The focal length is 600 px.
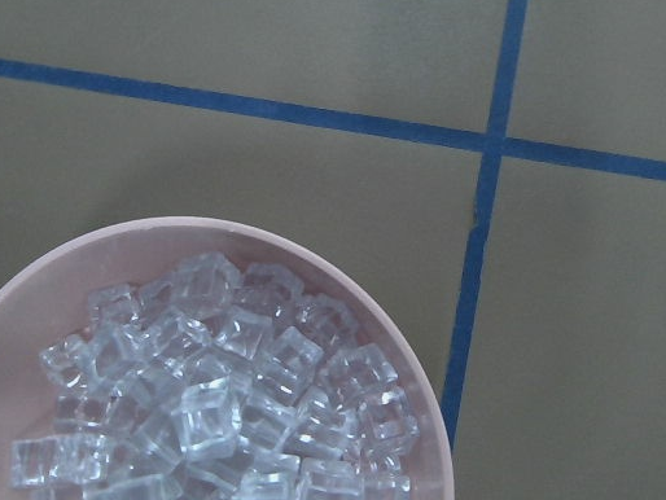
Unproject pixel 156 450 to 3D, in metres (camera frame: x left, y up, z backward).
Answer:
(0.077, -0.087, -0.266)

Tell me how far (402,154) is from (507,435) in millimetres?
156

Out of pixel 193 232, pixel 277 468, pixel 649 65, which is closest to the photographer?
pixel 193 232

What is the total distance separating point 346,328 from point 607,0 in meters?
0.218

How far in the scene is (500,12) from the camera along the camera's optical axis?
0.311 m

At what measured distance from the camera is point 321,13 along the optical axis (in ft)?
1.045

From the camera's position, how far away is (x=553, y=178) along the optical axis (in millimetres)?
310

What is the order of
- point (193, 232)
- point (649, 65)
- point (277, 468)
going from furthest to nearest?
1. point (649, 65)
2. point (277, 468)
3. point (193, 232)

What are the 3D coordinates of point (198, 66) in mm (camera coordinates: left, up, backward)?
(73, 100, -324)

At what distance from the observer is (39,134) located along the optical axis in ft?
1.085

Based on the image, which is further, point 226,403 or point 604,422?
point 604,422

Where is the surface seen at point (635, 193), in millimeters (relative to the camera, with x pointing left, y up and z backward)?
(-156, 29, -307)

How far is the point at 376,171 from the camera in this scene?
0.316 m

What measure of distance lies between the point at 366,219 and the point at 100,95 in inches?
6.35

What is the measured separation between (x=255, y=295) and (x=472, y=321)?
11.6 centimetres

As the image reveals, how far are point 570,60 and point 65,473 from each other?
0.316 metres

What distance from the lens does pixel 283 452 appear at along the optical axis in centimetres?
26.5

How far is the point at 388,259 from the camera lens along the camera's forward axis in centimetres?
31.6

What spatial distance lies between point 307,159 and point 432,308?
4.04 inches

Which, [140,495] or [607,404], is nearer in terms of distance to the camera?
[140,495]

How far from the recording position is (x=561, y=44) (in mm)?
309

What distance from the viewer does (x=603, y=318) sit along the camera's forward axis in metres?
0.308
